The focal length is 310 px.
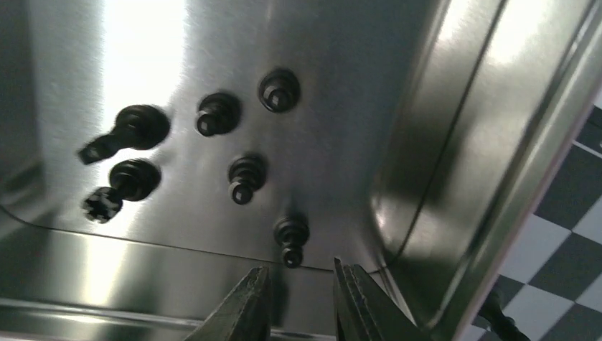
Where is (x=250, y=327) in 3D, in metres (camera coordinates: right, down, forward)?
(-0.011, 0.033, 0.065)

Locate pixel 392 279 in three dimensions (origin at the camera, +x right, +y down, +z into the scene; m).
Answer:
(0.043, 0.051, 0.144)

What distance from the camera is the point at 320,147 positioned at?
0.126 metres

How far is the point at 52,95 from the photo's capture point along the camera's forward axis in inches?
4.41

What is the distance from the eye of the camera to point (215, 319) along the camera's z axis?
0.203ft

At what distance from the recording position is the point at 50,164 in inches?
4.78

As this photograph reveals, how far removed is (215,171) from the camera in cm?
12.7

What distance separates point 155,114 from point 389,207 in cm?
10.4

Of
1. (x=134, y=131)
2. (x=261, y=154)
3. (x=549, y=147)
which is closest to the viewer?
(x=549, y=147)

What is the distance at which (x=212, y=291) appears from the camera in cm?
15.1

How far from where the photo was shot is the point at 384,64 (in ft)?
0.380

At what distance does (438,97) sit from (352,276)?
3.21 inches

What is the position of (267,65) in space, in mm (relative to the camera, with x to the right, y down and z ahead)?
(-12, -38, 113)

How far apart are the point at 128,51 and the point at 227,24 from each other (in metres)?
0.036

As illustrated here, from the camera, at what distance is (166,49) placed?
0.357 feet

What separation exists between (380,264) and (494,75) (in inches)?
3.73

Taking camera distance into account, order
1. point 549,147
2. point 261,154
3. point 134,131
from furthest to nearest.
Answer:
point 261,154 → point 134,131 → point 549,147

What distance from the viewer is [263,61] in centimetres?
11.2

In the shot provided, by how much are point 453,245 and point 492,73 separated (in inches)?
2.49

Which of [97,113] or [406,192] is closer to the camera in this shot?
[97,113]

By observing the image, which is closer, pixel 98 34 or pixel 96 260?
pixel 98 34

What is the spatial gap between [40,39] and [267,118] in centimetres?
8.1

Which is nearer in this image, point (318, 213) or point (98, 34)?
point (98, 34)
